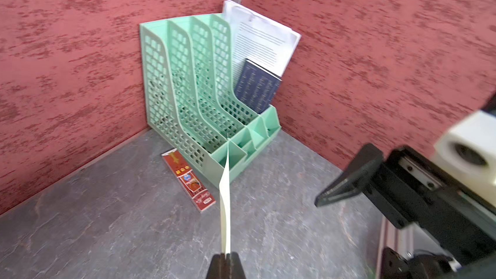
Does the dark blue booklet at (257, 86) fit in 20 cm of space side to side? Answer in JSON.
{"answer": true}
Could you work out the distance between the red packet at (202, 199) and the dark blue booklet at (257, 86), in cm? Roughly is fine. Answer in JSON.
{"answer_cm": 38}
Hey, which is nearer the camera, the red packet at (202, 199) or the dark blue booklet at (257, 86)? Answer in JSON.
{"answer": "red packet"}
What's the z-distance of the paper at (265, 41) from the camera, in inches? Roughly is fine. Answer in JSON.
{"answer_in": 24}
